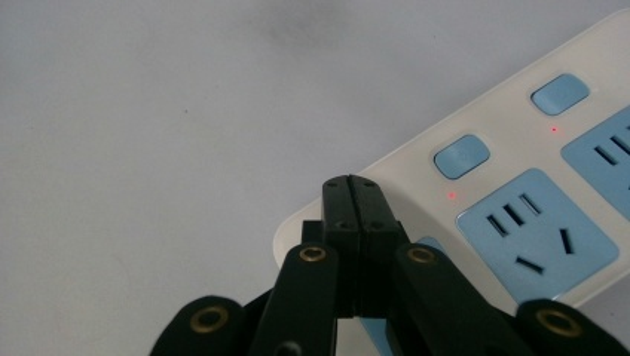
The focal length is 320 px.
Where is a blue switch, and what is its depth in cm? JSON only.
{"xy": [462, 155], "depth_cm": 11.1}
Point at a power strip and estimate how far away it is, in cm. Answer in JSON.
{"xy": [520, 184], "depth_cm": 10.4}
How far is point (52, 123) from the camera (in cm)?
19.2
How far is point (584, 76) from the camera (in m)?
0.114
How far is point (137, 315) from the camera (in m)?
0.143
